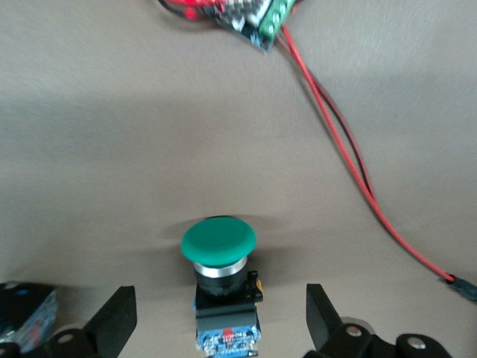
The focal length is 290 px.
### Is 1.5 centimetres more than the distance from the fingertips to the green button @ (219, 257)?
no

